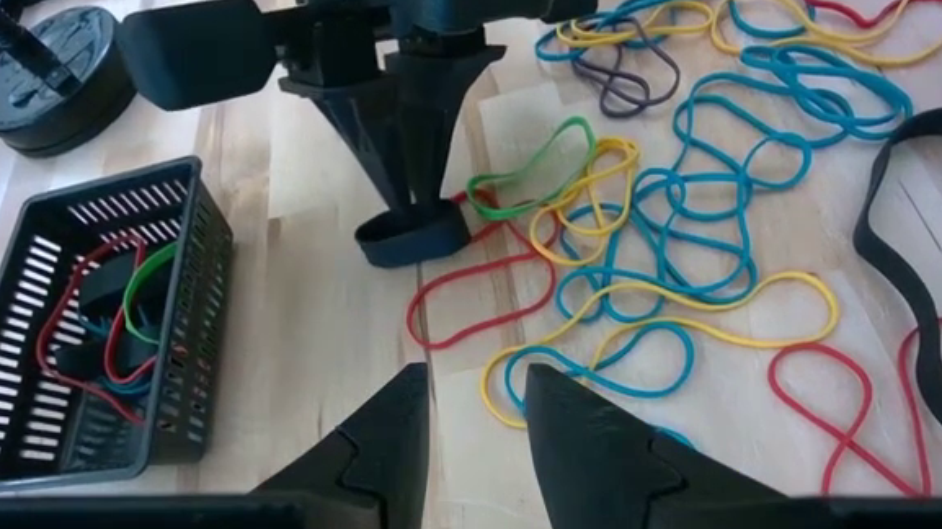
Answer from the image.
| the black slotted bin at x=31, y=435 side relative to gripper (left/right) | left |
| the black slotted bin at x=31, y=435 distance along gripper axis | 122mm |
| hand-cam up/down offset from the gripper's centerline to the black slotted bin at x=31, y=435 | down by 98mm |
